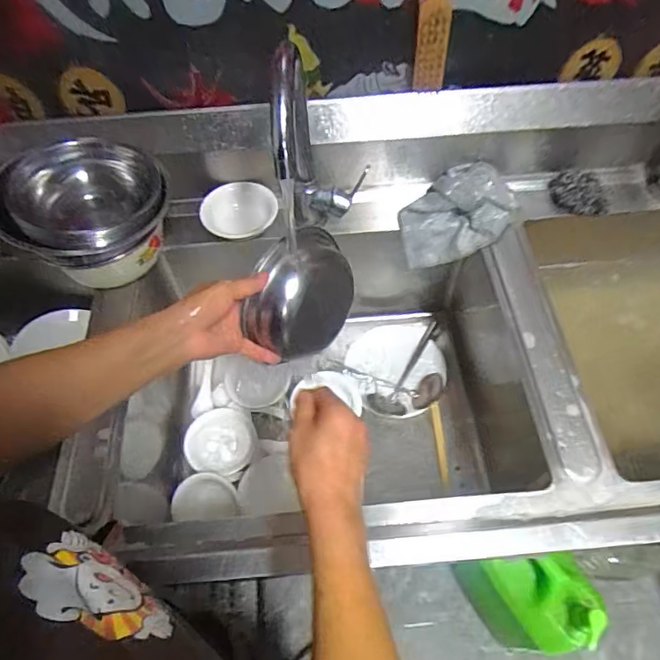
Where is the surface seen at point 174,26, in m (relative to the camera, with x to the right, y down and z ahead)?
(-0.199, -0.387, 0.648)

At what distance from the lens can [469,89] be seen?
2.368 feet

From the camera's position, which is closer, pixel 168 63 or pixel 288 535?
pixel 288 535

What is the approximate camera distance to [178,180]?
2.542ft

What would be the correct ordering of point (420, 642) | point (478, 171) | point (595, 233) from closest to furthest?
point (478, 171) < point (595, 233) < point (420, 642)

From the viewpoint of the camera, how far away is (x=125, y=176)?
0.700 metres

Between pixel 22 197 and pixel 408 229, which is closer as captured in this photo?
pixel 22 197

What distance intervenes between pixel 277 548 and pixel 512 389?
1.683 ft

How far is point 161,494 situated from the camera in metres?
0.774

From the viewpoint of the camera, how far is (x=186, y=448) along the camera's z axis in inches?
31.16

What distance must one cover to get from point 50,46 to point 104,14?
98mm

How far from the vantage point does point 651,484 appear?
57.1cm

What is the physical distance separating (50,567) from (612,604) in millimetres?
1242

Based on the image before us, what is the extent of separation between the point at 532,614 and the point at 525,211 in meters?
0.698

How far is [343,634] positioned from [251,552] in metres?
0.222

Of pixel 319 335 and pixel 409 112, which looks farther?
pixel 409 112

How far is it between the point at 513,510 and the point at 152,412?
0.549 metres

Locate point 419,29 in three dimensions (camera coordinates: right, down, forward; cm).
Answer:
(11.4, -38.3, 64.7)

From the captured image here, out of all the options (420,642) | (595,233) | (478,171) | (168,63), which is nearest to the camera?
(168,63)

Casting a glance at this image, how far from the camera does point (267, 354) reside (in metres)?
0.601

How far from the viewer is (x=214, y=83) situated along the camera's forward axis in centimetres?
71.7

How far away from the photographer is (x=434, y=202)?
76.4 centimetres

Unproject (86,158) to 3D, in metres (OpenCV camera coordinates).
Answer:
(-0.335, -0.236, 0.699)
